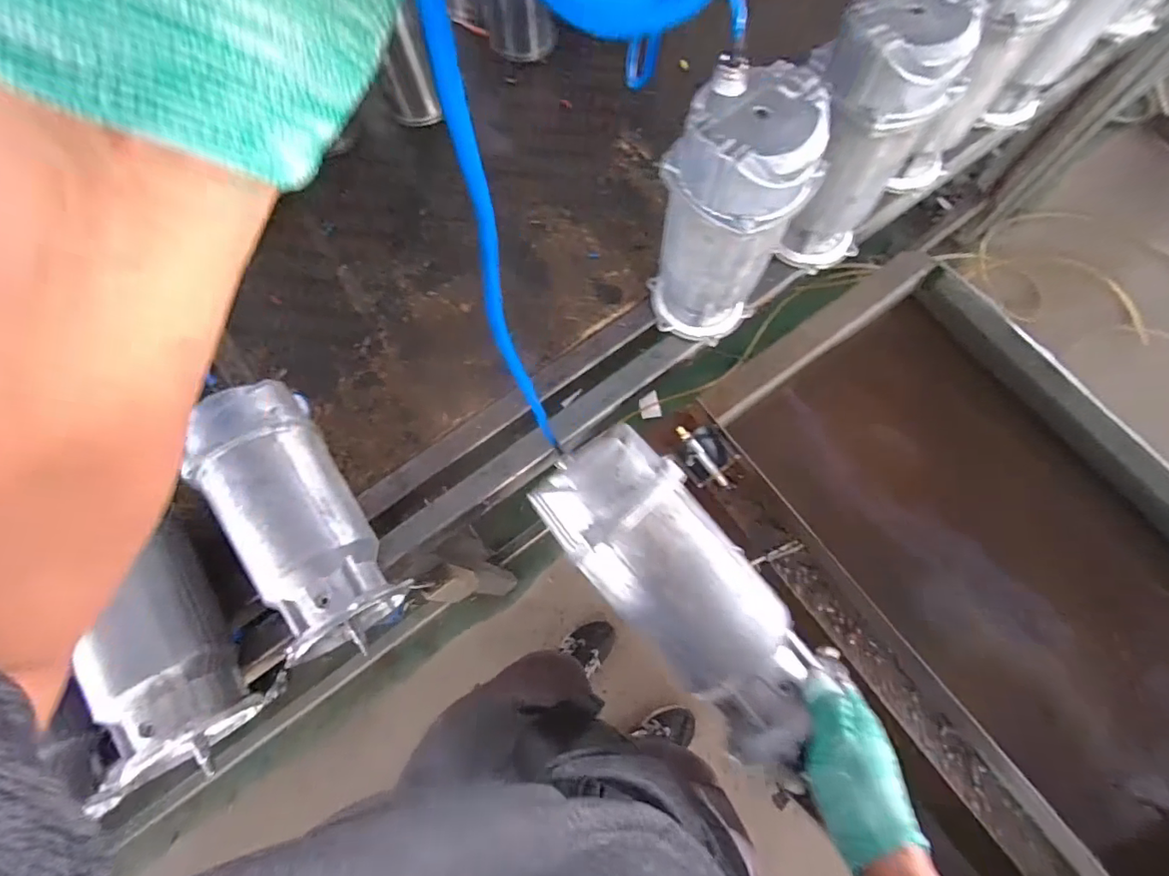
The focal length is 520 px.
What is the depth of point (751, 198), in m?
0.52
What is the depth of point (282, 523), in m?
0.52
